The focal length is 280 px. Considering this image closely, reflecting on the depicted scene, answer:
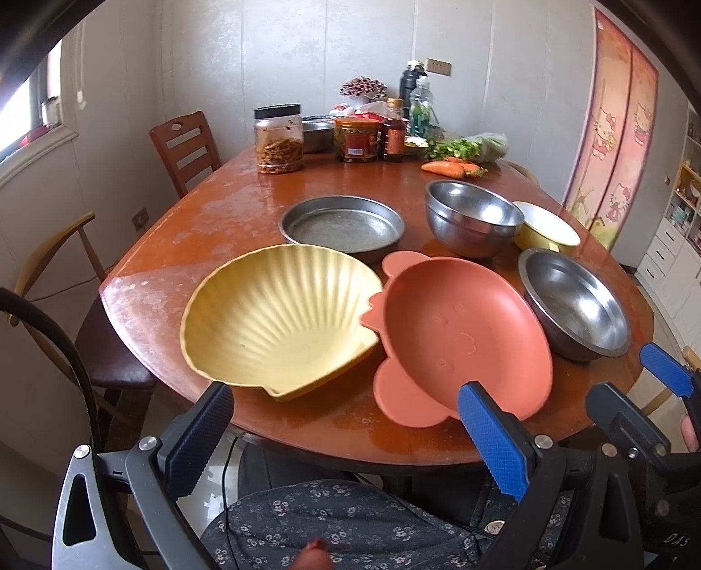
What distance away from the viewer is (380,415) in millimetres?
156

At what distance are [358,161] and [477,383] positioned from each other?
54.1cm

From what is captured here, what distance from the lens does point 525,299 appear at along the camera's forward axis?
0.662ft

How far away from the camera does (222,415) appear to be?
0.290 ft

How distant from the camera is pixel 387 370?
0.475 ft

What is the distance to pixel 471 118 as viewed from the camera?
1101 mm

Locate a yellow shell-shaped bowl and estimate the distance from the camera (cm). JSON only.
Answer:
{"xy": [279, 324], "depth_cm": 20.5}

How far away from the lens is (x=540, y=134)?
1.093m

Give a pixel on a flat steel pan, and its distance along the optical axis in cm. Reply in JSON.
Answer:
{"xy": [342, 225], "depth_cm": 32.8}

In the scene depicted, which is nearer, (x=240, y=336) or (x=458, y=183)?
(x=240, y=336)

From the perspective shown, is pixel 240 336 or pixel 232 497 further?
pixel 232 497

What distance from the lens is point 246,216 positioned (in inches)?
13.78

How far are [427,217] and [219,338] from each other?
23.7 centimetres

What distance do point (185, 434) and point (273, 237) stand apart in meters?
0.266

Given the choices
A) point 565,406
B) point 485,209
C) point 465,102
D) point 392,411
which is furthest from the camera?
point 465,102

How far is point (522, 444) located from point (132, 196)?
1425 millimetres

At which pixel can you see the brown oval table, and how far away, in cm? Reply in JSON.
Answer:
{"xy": [217, 208], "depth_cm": 37.9}

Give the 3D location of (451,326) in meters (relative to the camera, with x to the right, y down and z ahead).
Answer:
(0.080, 0.032, 0.204)

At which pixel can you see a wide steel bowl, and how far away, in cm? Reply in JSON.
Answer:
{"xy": [574, 301], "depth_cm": 23.2}

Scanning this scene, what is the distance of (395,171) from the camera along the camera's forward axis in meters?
0.518

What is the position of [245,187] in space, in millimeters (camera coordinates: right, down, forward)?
(-185, -177, 442)

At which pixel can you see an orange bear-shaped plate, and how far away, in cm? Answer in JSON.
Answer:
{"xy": [462, 332], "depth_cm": 19.9}
